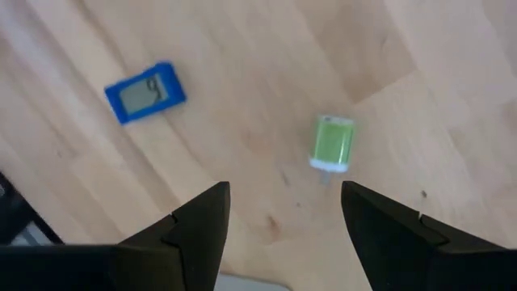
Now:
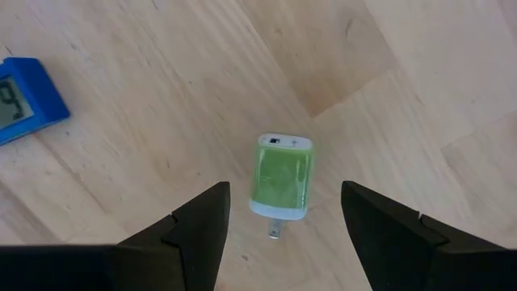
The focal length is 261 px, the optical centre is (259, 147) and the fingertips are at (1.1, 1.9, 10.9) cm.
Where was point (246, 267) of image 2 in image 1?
[299, 211]
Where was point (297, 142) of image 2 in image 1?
[343, 121]
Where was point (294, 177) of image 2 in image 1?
[341, 143]
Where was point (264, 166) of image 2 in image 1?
[321, 135]
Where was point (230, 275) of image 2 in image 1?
[286, 218]
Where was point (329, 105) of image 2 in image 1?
[366, 97]
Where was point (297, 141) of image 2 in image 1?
[343, 120]
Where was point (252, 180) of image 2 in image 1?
[312, 144]
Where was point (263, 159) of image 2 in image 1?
[321, 130]
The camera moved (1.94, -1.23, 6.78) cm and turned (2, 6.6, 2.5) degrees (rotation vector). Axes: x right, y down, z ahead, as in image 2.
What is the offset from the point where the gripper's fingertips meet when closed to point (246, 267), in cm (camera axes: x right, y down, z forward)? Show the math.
Same point in image 1: (299, 211)
Lens distortion: small
With the camera's turn undone = (299, 211) rotated by (-2, -6.6, -2.5) degrees = (272, 219)
Disparity in y = 219 − 267 = -48 px
Pixels from centre = 219 − 147 = 72 px
Depth = (focal length × move down − pixels from centre × move ahead) ÷ disparity = (261 × (-1.23) − 72 × 6.78) ÷ (-48) = (-321.03 − 488.16) ÷ (-48) = -809.19 ÷ (-48) = 16.9 cm
Right of the camera = (x − centre x) × depth ÷ focal length = (246 − 259) × 16.9 ÷ 261 = -0.8 cm
Down from the camera = (y − centre y) × depth ÷ focal length = (267 − 147) × 16.9 ÷ 261 = 7.8 cm
From the fingertips = (right, down, depth) − fingertips = (-0.8, 7.8, 16.9) − (1.1, 1.9, 10.9) = (-1.9, 5.9, 6.0) cm
If I closed now, would that point be between the fingertips? no
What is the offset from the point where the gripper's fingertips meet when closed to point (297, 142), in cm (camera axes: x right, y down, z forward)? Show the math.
Same point in image 1: (343, 121)
Lens distortion: small, but the point shifts too little to triangulate reliably
Estimated depth ≈ 12.7 cm
Right of the camera = (x − centre x) × depth ÷ focal length = (297 − 259) × 12.7 ÷ 261 = 1.8 cm
Down from the camera = (y − centre y) × depth ÷ focal length = (142 − 147) × 12.7 ÷ 261 = -0.2 cm
From the fingertips = (right, down, depth) − fingertips = (1.8, -0.2, 12.7) − (1.1, 1.9, 10.9) = (0.7, -2.1, 1.8) cm
If I closed now, would that point be between the fingertips? no
